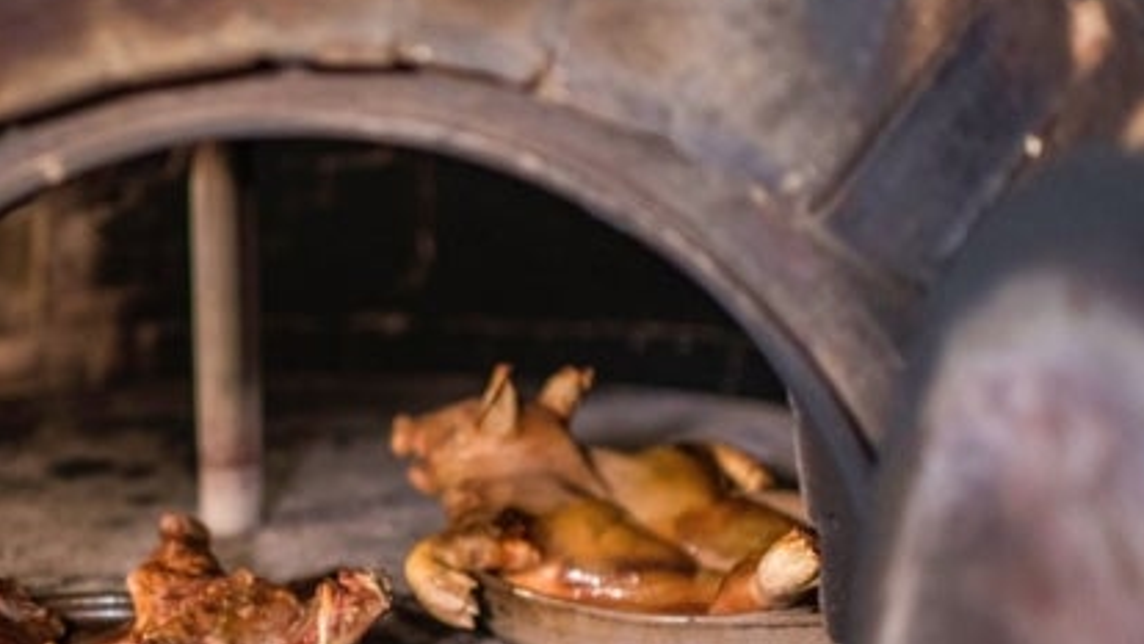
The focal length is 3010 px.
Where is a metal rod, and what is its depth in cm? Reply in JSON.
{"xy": [225, 344], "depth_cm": 291.7}
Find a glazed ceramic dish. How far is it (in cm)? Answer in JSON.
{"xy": [664, 642], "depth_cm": 245.9}
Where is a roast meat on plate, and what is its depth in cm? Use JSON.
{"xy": [167, 637], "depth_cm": 232.9}
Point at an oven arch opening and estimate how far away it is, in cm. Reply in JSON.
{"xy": [283, 103], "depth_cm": 192.1}
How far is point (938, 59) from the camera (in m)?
1.81
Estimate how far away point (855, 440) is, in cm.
187.8
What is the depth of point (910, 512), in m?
1.70
